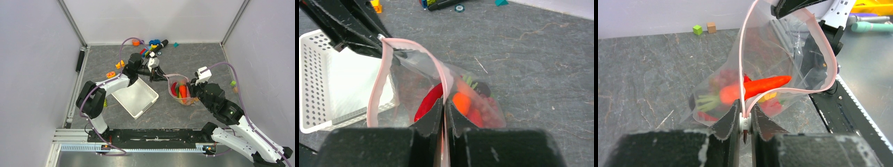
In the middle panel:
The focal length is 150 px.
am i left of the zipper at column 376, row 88 No
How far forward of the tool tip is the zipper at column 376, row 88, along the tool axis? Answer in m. 0.036m
